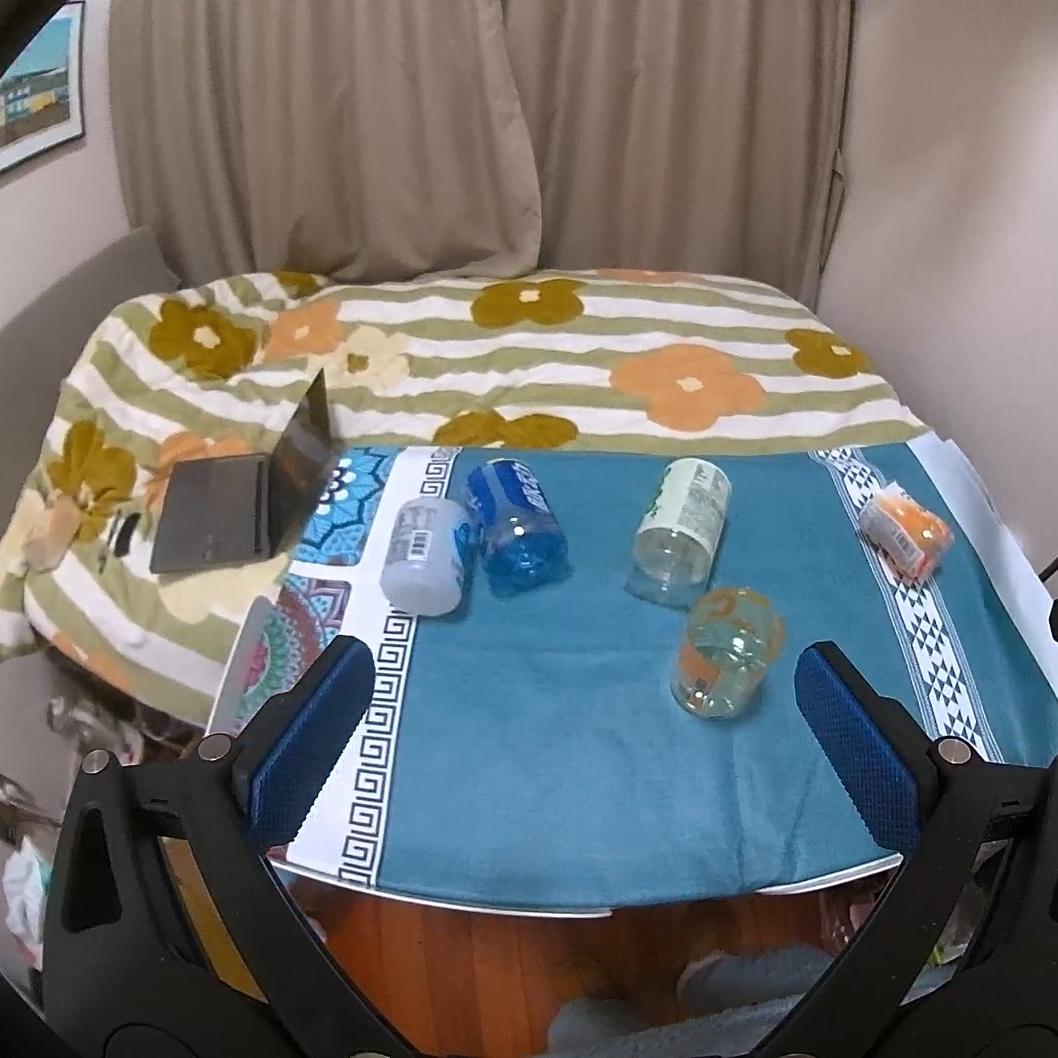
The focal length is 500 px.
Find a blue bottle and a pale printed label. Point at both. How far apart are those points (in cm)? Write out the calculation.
Blue bottle: at (525, 545), depth ≈ 36.0 cm
Pale printed label: at (692, 497), depth ≈ 37.4 cm
Difference in the image plane ≈ 12.9 cm
Depth difference = 37.4 − 36.0 = 1.4 cm
Distance = √(difference in the image plane² + depth difference²) = √(12.9² + 1.4²) = 13.0 cm
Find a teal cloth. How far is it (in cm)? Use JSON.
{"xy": [552, 776], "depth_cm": 28.4}
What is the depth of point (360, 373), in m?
0.946
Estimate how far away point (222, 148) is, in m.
0.877
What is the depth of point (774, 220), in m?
1.320
